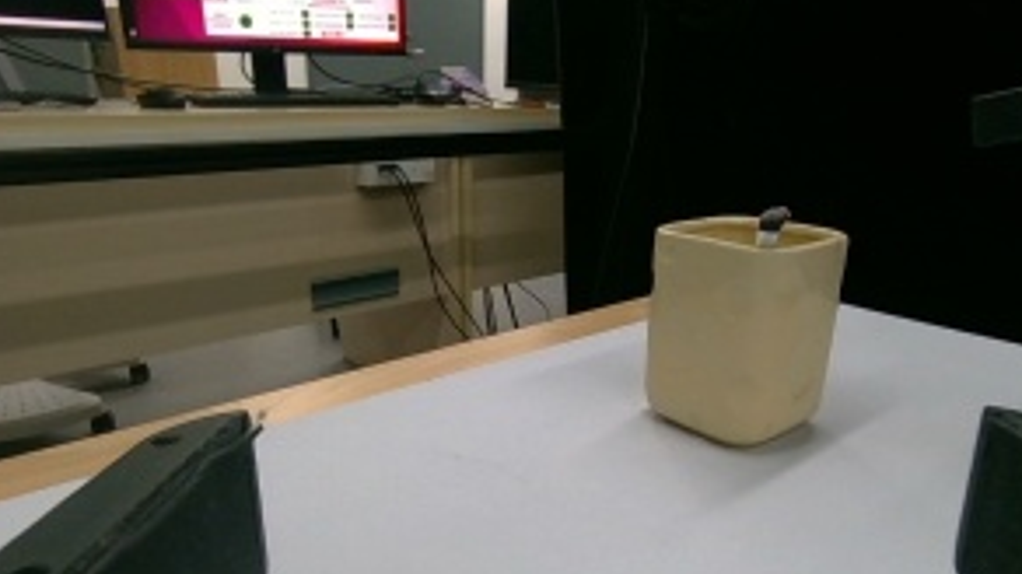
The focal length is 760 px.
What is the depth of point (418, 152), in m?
1.262
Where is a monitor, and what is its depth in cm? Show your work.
Position in the image: (271, 19)
Edges: (124, 35), (407, 35)
Span in the image = 407 - 124 = 283 px
Real span ~ 60.0 cm
Distance = focal length * real span / span in the image = 760 * 60.0 / 283 = 161.1 cm
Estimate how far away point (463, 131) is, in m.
1.318
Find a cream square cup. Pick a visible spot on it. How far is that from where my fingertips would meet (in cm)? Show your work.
Where the fingertips would meet: pixel (591, 445), depth ~ 11.4 cm
Cream square cup: pixel (743, 299), depth ~ 37.3 cm
Forward = object depth - fingertip depth = 37.3 - 11.4 = 25.9 cm
Right of the fingertips ~ 9.7 cm
Down from the fingertips ~ -5.5 cm
Straight-line distance = sqrt(forward**2 + right**2 + down**2) = sqrt(25.9**2 + 9.7**2 + (-5.5)**2) = 28.2 cm
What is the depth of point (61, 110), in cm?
124.2
